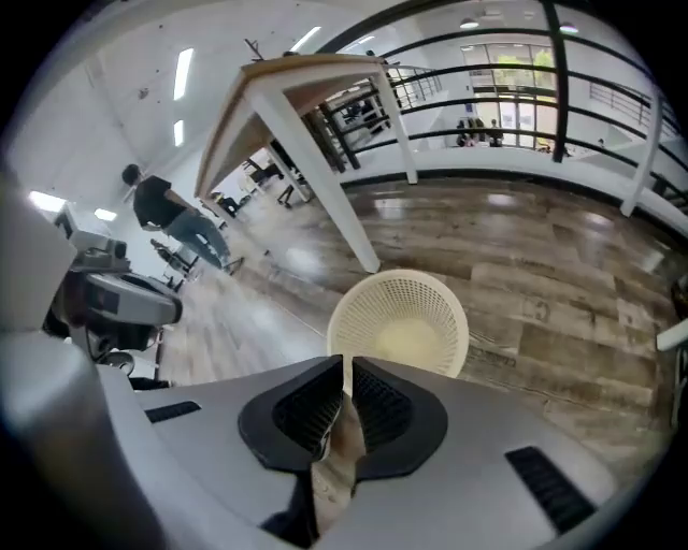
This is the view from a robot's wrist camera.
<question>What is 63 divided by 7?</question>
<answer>63 divided by 7 is 9.</answer>
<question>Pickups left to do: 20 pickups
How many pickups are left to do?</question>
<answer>There are 20 pickups left to do.</answer>
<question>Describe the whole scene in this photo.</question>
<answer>A wide, round view shows a bright indoor space with a wood-look floor, seen from above a grey and black gripper. A basket sits on the floor near a table, and a dark railing runs along the edge of the floor with a lower area beyond it. A person stands off to the left, and there is some grey equipment nearby.</answer>
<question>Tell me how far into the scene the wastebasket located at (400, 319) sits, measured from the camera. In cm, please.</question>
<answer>44.3 cm</answer>
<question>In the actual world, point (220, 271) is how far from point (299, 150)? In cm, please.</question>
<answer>223.1 cm</answer>
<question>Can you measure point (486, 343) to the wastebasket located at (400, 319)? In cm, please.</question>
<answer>27.4 cm</answer>
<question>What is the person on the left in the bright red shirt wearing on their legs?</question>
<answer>The person's shirt is black, not red, and they are wearing blue jeans.</answer>
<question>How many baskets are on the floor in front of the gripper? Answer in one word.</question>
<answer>One</answer>
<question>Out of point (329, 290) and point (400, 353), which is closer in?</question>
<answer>point (400, 353)</answer>
